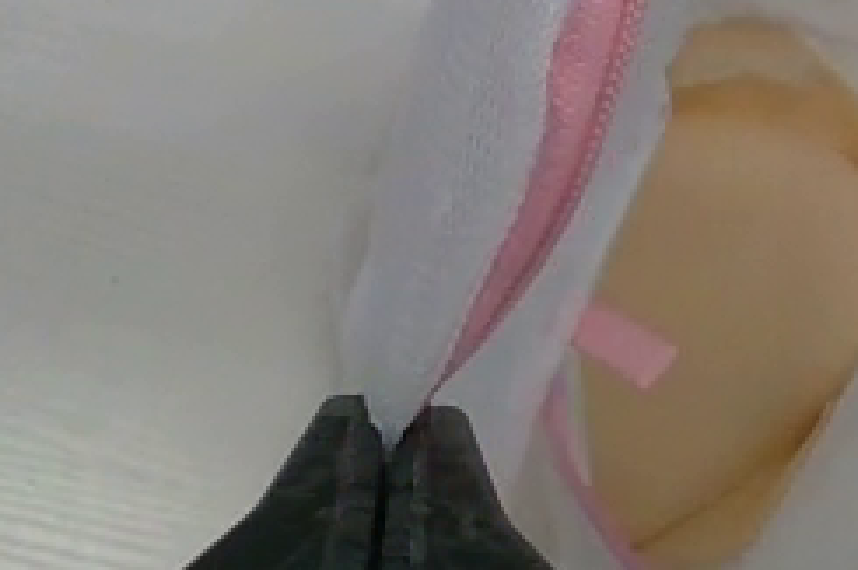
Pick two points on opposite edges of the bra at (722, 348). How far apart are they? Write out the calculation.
Real size: about 14.3 cm
Edge pixels: (647, 561), (826, 60)
Size in pixels = sqrt((826 - 647)^2 + (561 - 60)^2) = 532 px
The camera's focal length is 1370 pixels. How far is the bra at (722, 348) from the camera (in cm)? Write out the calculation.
Depth = focal length * real size / size in pixels = 1370 * 14.3 / 532 = 36.8 cm
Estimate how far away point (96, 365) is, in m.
0.377
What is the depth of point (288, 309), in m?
0.393
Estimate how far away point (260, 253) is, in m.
0.395
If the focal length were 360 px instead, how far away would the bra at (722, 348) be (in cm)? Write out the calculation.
Depth = focal length * real size / size in pixels = 360 * 14.3 / 532 = 9.7 cm
